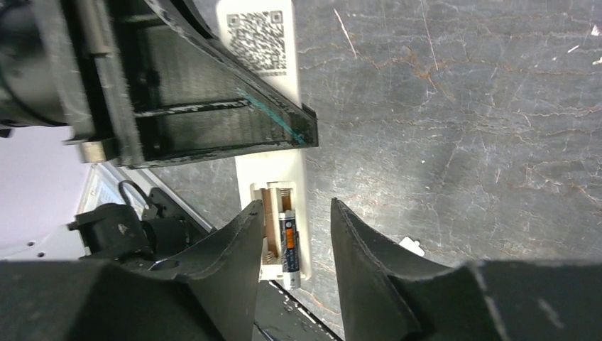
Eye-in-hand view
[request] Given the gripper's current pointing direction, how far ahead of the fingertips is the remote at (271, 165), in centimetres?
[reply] approx. 2.1 cm
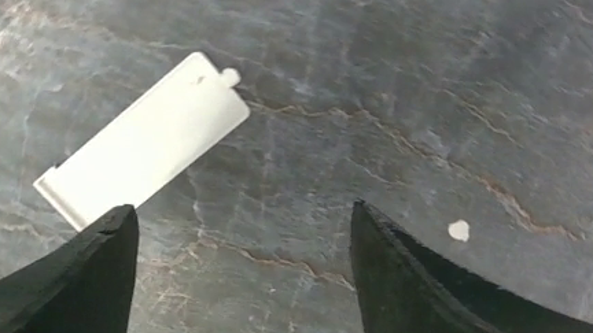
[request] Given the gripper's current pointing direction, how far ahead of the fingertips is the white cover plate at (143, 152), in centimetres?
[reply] approx. 2.7 cm
